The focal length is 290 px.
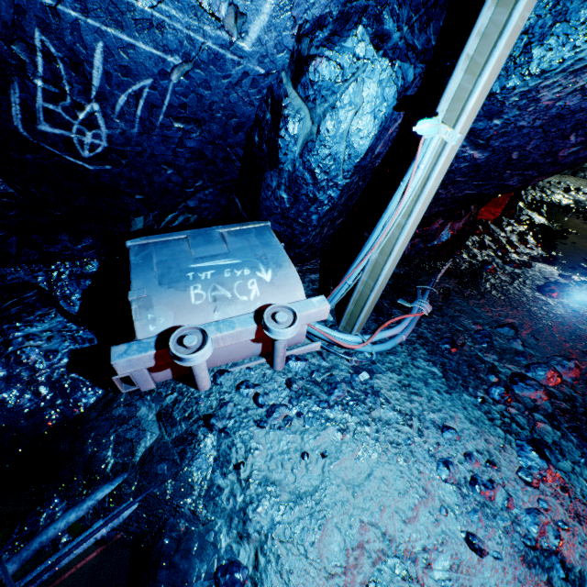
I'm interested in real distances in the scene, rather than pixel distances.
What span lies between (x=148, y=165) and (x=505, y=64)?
2.72 m

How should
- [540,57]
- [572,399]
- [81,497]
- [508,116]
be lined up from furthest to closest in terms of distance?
[572,399]
[508,116]
[81,497]
[540,57]

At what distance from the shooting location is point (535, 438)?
2.41 metres

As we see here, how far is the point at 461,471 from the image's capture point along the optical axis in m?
2.13

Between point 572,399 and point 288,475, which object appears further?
point 572,399

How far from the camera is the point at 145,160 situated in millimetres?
2557

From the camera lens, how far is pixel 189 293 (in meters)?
2.27

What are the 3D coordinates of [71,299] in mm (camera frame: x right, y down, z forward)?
(-2018, 54, 2674)

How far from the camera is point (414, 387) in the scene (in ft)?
8.73

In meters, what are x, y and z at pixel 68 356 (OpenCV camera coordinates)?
(-1.75, 0.49, 2.28)

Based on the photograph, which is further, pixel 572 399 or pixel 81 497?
pixel 572 399

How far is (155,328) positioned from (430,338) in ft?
8.98

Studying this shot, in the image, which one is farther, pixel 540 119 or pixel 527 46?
pixel 540 119

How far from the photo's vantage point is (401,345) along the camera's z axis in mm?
3057

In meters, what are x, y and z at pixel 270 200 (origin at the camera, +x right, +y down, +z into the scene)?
(-0.23, -0.90, 2.83)

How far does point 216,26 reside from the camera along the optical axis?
5.70 ft

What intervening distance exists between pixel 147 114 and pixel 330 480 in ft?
9.51

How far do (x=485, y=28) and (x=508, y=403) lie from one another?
278cm

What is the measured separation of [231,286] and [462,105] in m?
1.93

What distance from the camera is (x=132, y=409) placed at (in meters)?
2.20

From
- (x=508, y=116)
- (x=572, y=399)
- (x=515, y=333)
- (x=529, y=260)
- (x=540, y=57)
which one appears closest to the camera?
(x=540, y=57)

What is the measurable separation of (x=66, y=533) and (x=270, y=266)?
6.99 ft

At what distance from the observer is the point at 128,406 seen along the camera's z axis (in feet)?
7.24
